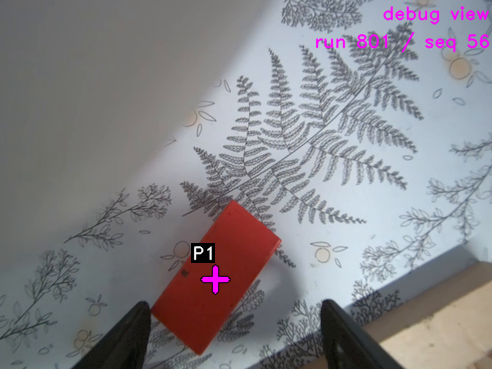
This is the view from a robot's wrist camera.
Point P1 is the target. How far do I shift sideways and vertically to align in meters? left 0.008, then up 0.011
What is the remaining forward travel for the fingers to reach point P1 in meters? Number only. 0.006
